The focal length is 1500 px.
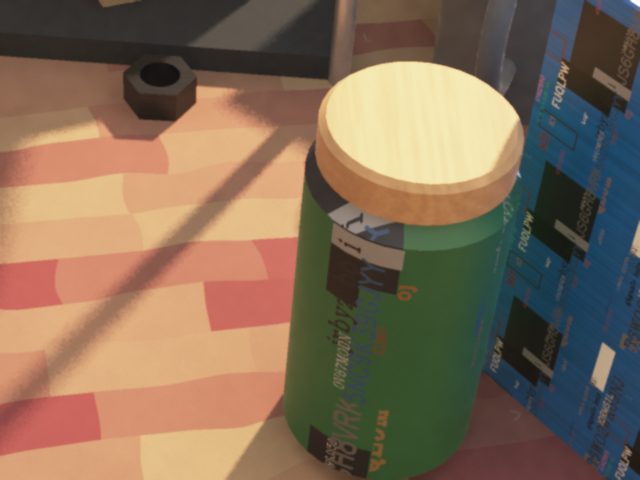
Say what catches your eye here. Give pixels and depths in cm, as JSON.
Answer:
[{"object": "nut", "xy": [159, 87], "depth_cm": 59.6}]

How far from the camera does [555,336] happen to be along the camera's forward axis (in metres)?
0.477

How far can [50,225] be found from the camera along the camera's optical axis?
554mm

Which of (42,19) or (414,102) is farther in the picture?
(42,19)

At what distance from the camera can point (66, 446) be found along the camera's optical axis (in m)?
0.480

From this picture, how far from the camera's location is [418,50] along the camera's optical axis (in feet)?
2.138

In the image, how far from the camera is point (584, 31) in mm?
412

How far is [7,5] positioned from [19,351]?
0.186m

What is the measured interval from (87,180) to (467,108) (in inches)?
7.99

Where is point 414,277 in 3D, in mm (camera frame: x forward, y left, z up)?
(411, -26, -10)

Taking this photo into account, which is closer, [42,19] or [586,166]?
[586,166]

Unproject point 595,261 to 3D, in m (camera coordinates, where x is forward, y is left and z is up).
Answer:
(0.447, -0.082, -0.006)

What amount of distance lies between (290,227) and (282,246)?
0.011m

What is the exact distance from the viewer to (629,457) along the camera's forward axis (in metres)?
0.473

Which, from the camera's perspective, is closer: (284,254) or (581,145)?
(581,145)

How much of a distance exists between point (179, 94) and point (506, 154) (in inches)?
8.70

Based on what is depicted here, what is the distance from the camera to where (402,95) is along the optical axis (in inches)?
16.55

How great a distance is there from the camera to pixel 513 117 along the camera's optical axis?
0.417 metres
